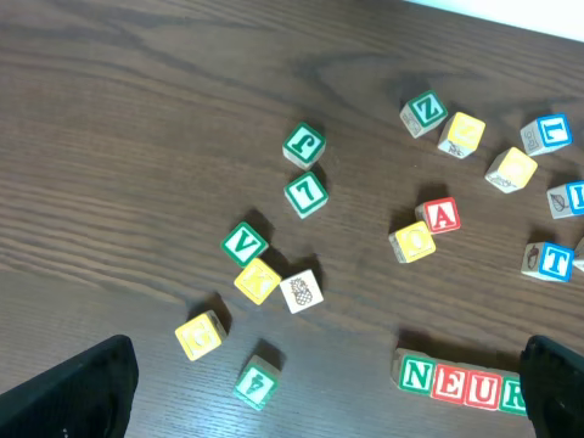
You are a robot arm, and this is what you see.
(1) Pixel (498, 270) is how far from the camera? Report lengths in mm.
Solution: Looks like 373 millimeters.
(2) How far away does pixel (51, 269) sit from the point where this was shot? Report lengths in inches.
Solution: 15 inches, roughly.
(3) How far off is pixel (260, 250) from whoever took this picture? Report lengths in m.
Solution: The camera is 0.35 meters from pixel (260, 250).
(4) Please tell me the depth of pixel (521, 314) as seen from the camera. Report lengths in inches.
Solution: Somewhere near 14 inches.
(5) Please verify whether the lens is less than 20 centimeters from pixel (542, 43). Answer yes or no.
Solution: No
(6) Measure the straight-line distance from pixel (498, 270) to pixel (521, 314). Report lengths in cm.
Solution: Somewhere around 5 centimeters.
